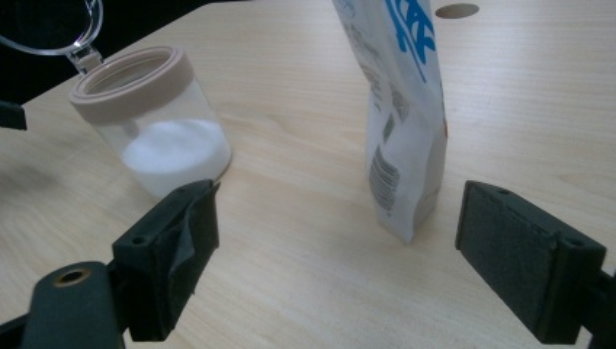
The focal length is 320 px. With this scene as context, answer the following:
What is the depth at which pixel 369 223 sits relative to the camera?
0.192 metres

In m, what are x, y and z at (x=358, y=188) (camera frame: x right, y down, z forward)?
(0.034, 0.009, 0.214)

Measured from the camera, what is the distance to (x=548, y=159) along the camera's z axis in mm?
195

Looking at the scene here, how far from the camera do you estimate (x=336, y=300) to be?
163 millimetres

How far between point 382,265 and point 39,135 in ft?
1.484

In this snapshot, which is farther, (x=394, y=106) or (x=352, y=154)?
(x=352, y=154)

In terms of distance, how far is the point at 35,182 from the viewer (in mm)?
320

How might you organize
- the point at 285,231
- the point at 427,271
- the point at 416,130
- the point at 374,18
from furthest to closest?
the point at 285,231 → the point at 427,271 → the point at 416,130 → the point at 374,18

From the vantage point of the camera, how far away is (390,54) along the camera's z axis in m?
0.112

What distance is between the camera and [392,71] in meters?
0.120

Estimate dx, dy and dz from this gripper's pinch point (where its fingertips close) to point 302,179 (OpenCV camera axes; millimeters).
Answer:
(-12, -3, 120)

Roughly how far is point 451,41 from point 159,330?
1.202ft

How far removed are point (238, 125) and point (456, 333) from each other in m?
0.243

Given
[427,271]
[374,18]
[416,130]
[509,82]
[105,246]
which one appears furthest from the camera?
[509,82]

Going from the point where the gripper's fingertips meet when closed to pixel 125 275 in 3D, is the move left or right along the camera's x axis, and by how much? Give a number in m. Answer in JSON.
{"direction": "left", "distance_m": 0.045}

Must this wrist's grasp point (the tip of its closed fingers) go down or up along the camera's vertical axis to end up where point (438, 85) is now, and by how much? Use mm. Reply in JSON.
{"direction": "up", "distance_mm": 41}

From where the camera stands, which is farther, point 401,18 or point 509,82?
point 509,82

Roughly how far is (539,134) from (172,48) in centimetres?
26.1

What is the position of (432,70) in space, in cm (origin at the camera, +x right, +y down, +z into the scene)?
(4.8, -4.0, 12.1)

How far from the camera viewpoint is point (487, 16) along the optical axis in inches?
13.93

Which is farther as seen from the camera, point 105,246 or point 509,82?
point 509,82

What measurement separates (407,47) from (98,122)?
0.622 feet

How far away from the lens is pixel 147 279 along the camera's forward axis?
0.061 meters

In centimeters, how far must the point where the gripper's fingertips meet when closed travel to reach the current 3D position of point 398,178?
5.7

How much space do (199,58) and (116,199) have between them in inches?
10.72

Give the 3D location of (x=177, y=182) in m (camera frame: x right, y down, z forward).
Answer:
(-0.097, 0.006, 0.237)

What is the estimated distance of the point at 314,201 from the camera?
0.705 ft
